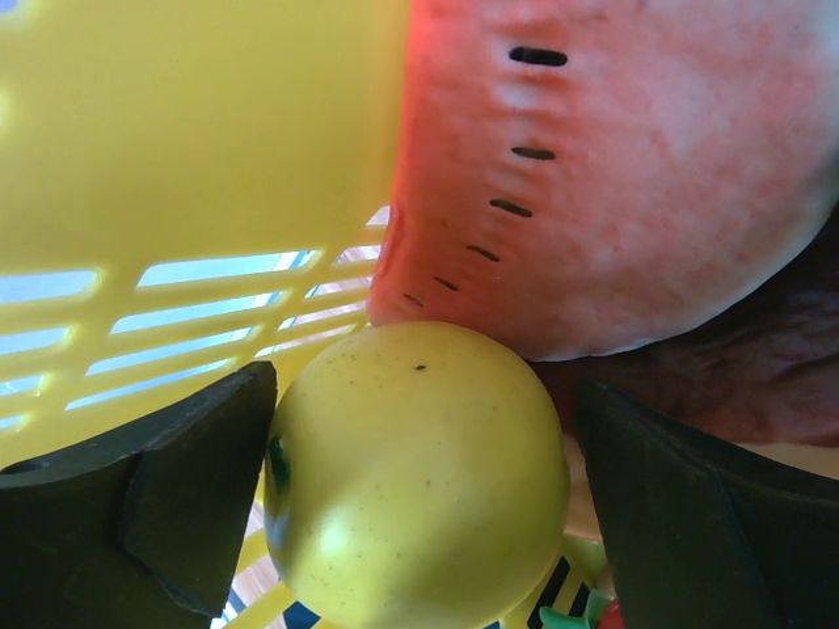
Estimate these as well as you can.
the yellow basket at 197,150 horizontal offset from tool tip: Left by 3.6 cm.
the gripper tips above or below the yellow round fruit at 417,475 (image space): Above.
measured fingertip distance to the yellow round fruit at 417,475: 5.0 cm.
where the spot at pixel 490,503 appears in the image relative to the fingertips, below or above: Below.
